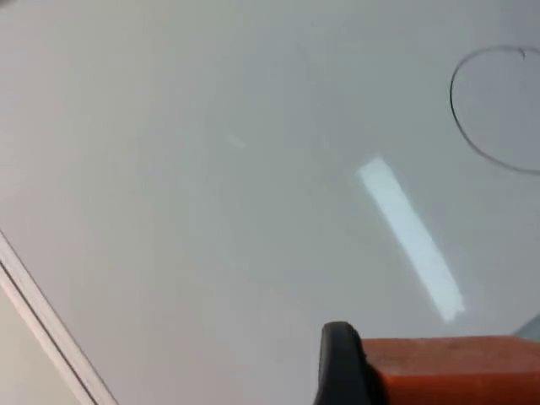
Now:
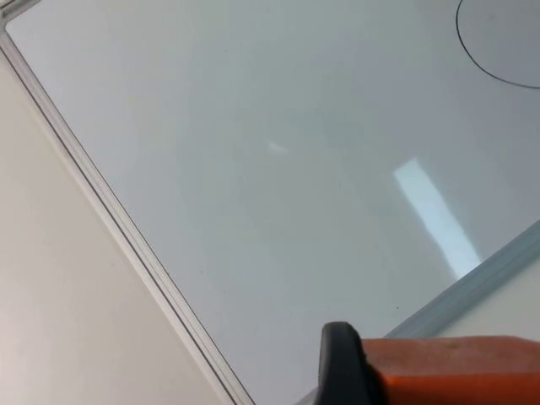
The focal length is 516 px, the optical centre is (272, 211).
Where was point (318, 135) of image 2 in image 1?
[286, 214]
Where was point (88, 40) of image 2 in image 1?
[2, 80]
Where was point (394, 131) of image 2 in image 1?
[374, 212]
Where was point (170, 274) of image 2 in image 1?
[102, 385]
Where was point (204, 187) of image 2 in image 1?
[147, 276]
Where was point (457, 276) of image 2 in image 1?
hidden
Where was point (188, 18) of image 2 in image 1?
[131, 60]
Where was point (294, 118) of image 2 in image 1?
[259, 192]
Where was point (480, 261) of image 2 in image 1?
hidden
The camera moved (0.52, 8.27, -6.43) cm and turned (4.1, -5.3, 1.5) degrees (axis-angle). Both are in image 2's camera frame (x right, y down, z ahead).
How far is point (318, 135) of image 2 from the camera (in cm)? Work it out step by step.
Same point in image 1: (286, 214)
Lens distortion: small
Corrected for the turn = (286, 214) rotated by (-4.1, 5.3, -1.5) degrees = (335, 250)
Parallax in y = 250 - 135 = 115 px
Pixels from centre = 250 - 211 = 39 px
Depth = (focal length · move down - pixels from centre · move ahead) / parallax = (516 · 8.27 - 39 · (-6.43)) / 115 = (4267.32 - (-250.77)) / 115 = 4518.09 / 115 = 39.3 cm
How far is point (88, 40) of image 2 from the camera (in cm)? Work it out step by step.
Same point in image 1: (2, 80)
Lens distortion: small
Corrected for the turn = (2, 80) rotated by (-4.1, 5.3, -1.5) degrees = (61, 129)
Parallax in y = 129 - 40 = 89 px
Pixels from centre = 129 - 211 = -82 px
Depth = (focal length · move down - pixels from centre · move ahead) / parallax = (516 · 8.27 - (-82) · (-6.43)) / 89 = (4267.32 - 527.26) / 89 = 3740.06 / 89 = 42.0 cm
